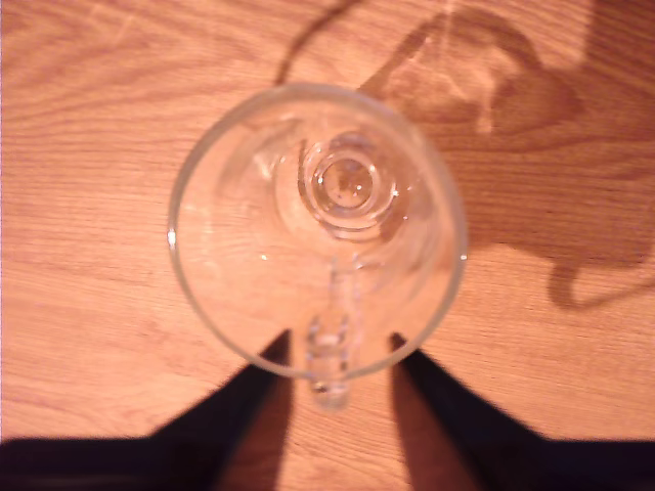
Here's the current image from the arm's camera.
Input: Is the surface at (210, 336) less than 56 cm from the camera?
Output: Yes.
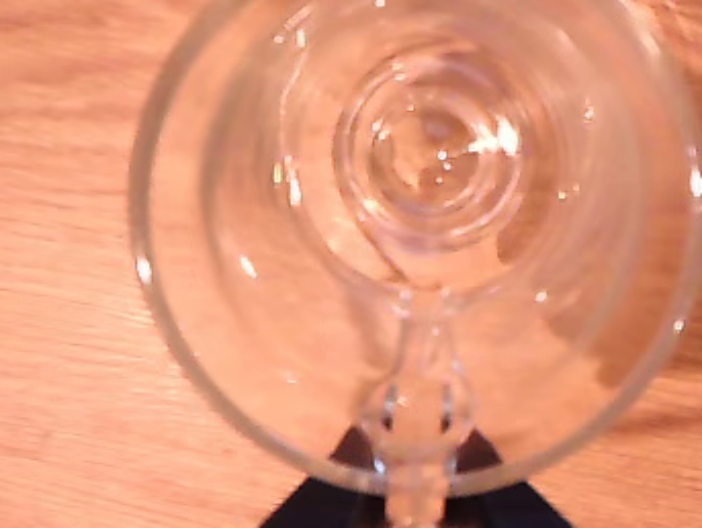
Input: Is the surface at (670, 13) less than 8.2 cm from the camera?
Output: No.
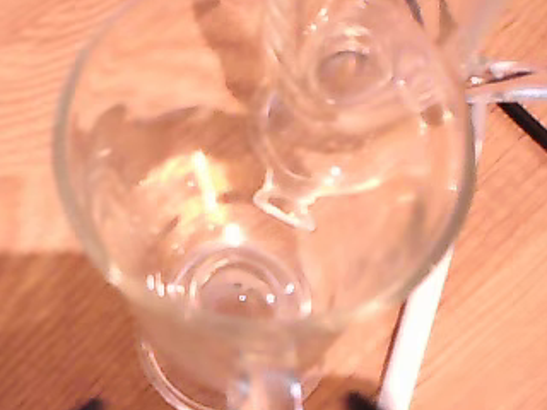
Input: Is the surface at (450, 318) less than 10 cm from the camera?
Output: No.
